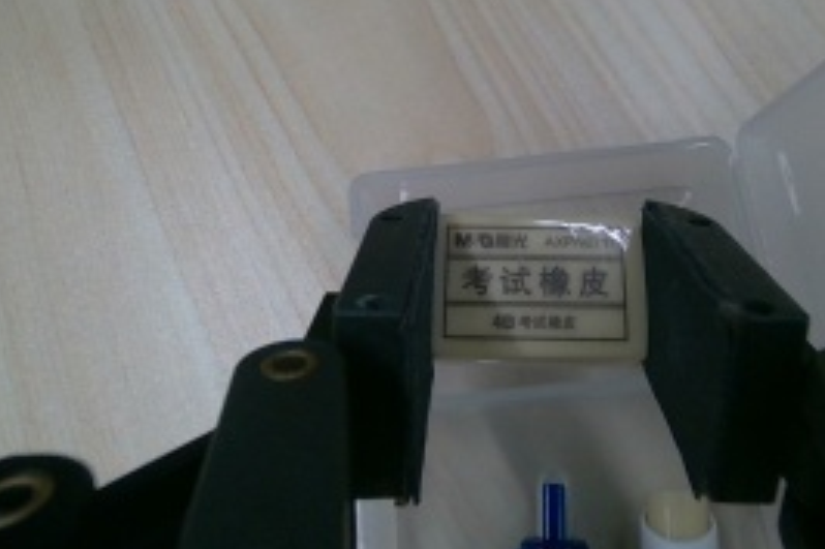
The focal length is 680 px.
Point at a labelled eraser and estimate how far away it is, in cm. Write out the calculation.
Location: (538, 277)
Edge pixels: (540, 356), (542, 220)
Size in the image = √((542 − 540)² + (356 − 220)²) = 136 px
True size ≈ 1.8 cm
Distance from the camera = focal length × true size / size in the image = 680 × 1.8 / 136 = 9.0 cm
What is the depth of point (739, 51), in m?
0.15
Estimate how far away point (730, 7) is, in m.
0.16
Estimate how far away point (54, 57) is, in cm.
16.4
